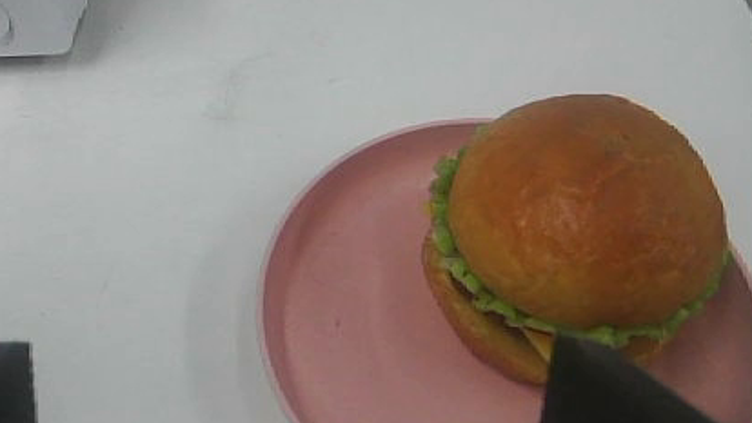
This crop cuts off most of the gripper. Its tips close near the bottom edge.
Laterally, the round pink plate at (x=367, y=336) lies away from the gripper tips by 4.2cm right.
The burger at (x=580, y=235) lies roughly 22.5cm from the fingertips.
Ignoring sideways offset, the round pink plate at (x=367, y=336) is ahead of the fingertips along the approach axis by 25.1cm.
